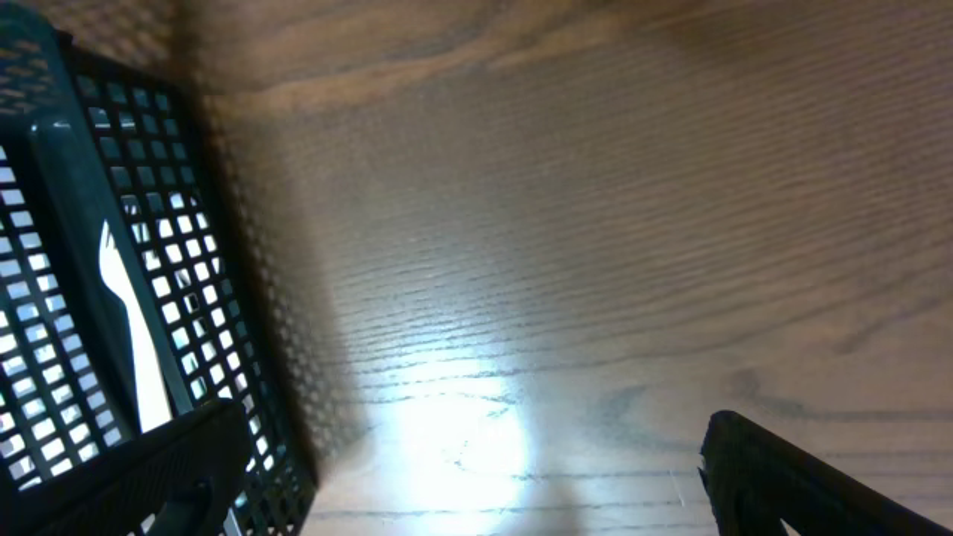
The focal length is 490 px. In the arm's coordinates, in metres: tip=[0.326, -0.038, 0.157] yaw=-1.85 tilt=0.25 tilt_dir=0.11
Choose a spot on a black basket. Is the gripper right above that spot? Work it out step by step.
Black basket: at (100, 139)
Where the gripper would land: (505, 270)
Gap right in the picture ≈ -0.160 m
Gap up in the picture ≈ 0.064 m
Picture right, in the arm's axes = (cos(yaw), sin(yaw)) = (cos(-1.85), sin(-1.85)) = (-0.276, -0.961)
Picture up, in the arm's axes = (-sin(yaw), cos(yaw)) = (0.961, -0.276)
Move = gap right × picture right + gap up × picture up = -0.160 × (-0.276, -0.961) + 0.064 × (0.961, -0.276) = (0.106, 0.136) m
New position = tip + move = (0.326, -0.038) + (0.106, 0.136) = (0.432, 0.098) m
Length of the move = √(0.106² + 0.136²) = 0.172 m
Lined up (within 0.02 m)? 0.172 ≥ 0.02, so no
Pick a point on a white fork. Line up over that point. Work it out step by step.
White fork: at (151, 389)
Where the gripper would land: (505, 270)
Gap right in the picture ≈ -0.214 m
Gap up in the picture ≈ -0.079 m
Picture right, in the arm's axes = (cos(yaw), sin(yaw)) = (cos(-1.85), sin(-1.85)) = (-0.276, -0.961)
Picture up, in the arm's axes = (-sin(yaw), cos(yaw)) = (0.961, -0.276)
Move = gap right × picture right + gap up × picture up = -0.214 × (-0.276, -0.961) + (-0.079) × (0.961, -0.276) = (-0.017, 0.227) m
New position = tip + move = (0.326, -0.038) + (-0.017, 0.227) = (0.309, 0.189) m
Length of the move = √((-0.017)² + 0.227²) = 0.228 m
Already lined up (within 0.02 m)? 0.228 ≥ 0.02, so no
